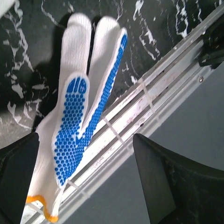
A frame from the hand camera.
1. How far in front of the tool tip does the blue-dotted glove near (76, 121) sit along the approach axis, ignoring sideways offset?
Roughly 2.4 centimeters
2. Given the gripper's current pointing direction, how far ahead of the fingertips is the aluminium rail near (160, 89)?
Roughly 12.1 centimeters
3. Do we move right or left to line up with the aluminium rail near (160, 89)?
Right
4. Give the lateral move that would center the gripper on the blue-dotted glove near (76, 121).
Left: 0.9 centimeters
